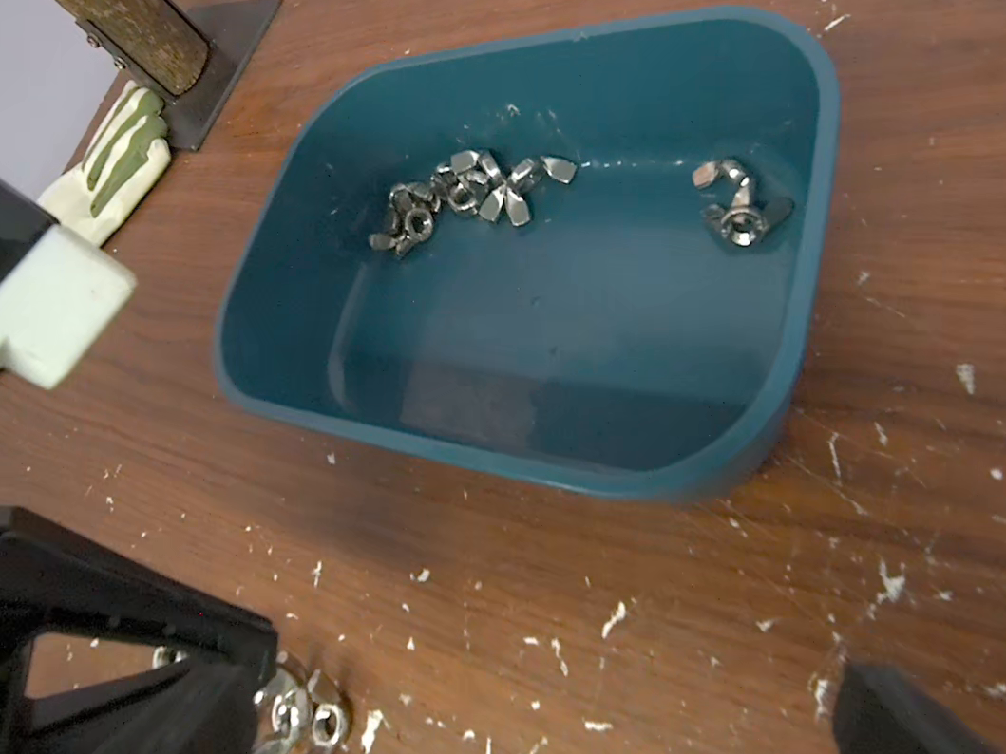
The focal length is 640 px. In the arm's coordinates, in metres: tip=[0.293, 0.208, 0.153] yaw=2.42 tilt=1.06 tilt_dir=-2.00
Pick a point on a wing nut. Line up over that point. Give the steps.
Wing nut: at (307, 716)
Spot straight below the gripper: (719, 723)
Offset right in the image ≈ -0.162 m
Offset up in the image ≈ 0.003 m
Image right, in the arm's axes = (cos(yaw), sin(yaw)) = (cos(2.42), sin(2.42)) = (-0.751, 0.661)
Image up, in the arm's axes = (-sin(yaw), cos(yaw)) = (-0.661, -0.751)
Move = offset right × image right + offset up × image up = -0.162 × (-0.751, 0.661) + 0.003 × (-0.661, -0.751) = (0.120, -0.109) m
New position = tip + move = (0.293, 0.208) + (0.120, -0.109) = (0.413, 0.099) m
Distance to move = √(0.120² + (-0.109)²) = 0.162 m
Lined up already (within 0.02 m)? 0.162 ≥ 0.02, so no
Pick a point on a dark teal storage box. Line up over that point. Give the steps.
Dark teal storage box: at (789, 349)
Spot straight below the gripper: (719, 723)
Offset right in the image ≈ 0.045 m
Offset up in the image ≈ 0.079 m
Image right, in the arm's axes = (cos(yaw), sin(yaw)) = (cos(2.42), sin(2.42)) = (-0.751, 0.661)
Image up, in the arm's axes = (-sin(yaw), cos(yaw)) = (-0.661, -0.751)
Move = offset right × image right + offset up × image up = 0.045 × (-0.751, 0.661) + 0.079 × (-0.661, -0.751) = (-0.086, -0.030) m
New position = tip + move = (0.293, 0.208) + (-0.086, -0.030) = (0.207, 0.178) m
Distance to move = √((-0.086)² + (-0.030)²) = 0.091 m
Lined up already (within 0.02 m)? 0.091 ≥ 0.02, so no
